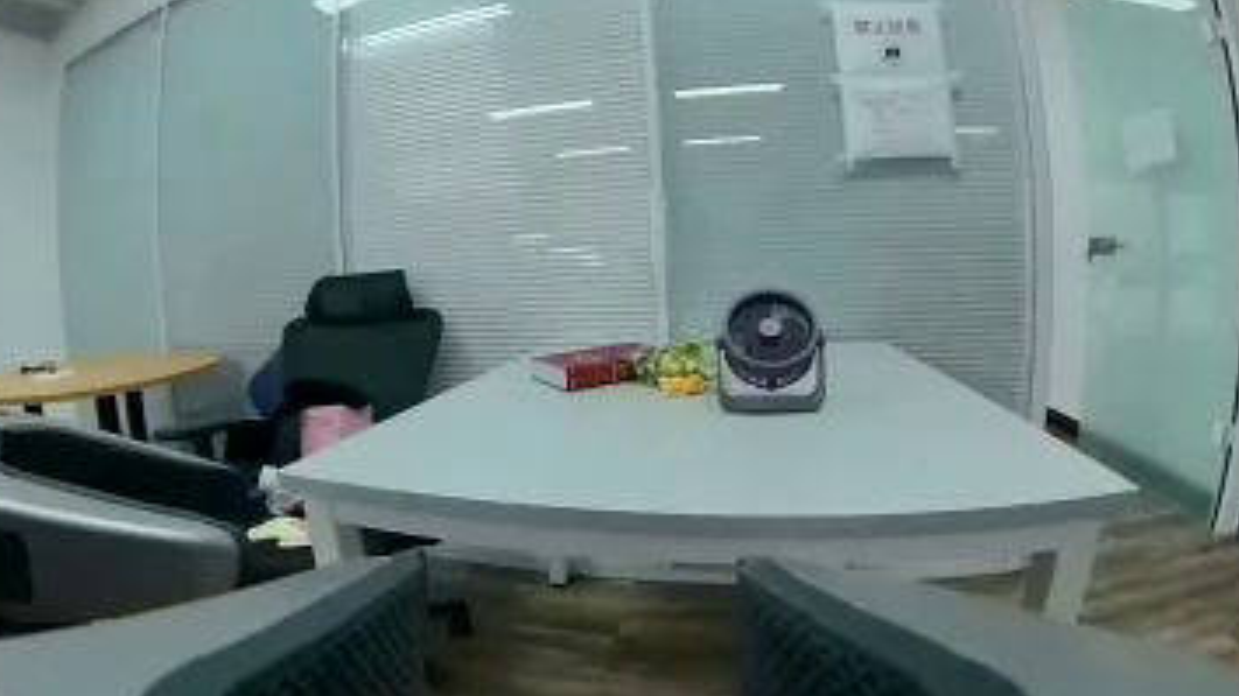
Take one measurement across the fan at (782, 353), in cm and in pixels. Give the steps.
Real span ≈ 16.1 cm
Edges: (719, 353), (824, 353)
Span in the image = 824 - 719 = 105 px
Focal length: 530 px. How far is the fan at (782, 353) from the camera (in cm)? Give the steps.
Depth = focal length * real span / span in the image = 530 * 16.1 / 105 = 81.3 cm
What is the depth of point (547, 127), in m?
1.56
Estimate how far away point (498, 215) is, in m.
1.62
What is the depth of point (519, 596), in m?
1.55
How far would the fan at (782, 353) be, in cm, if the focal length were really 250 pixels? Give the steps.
Depth = focal length * real span / span in the image = 250 * 16.1 / 105 = 38.3 cm
